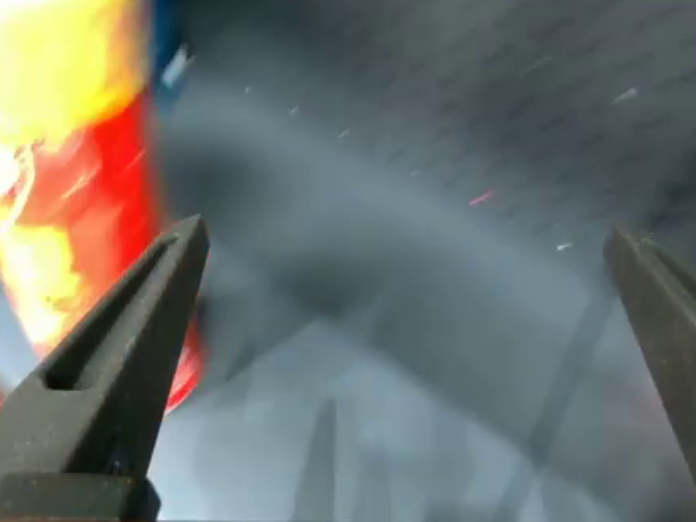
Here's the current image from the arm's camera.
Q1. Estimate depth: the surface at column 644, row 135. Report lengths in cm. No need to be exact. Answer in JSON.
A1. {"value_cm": 29}

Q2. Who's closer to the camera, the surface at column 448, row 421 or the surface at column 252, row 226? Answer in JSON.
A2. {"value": "surface at column 448, row 421"}

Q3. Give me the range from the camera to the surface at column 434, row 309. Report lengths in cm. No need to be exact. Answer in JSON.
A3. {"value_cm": 34}

